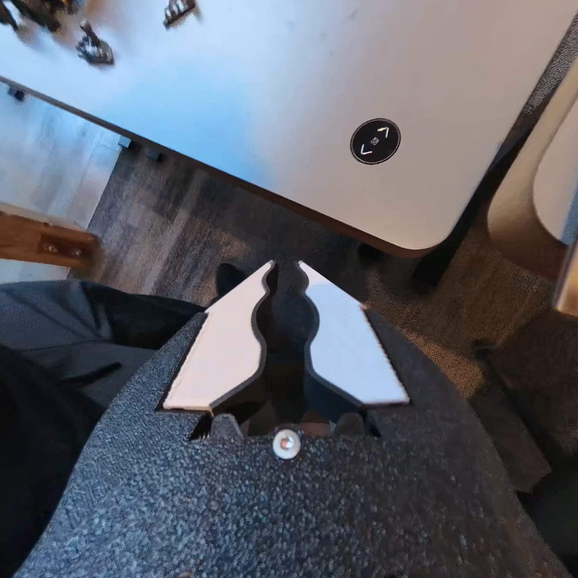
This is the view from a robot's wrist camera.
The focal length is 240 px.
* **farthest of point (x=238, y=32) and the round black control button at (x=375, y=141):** point (x=238, y=32)
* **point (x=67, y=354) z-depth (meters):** 0.24
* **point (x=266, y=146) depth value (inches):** 8
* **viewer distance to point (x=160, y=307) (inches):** 15
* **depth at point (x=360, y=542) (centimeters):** 4
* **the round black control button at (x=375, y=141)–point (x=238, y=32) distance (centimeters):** 17
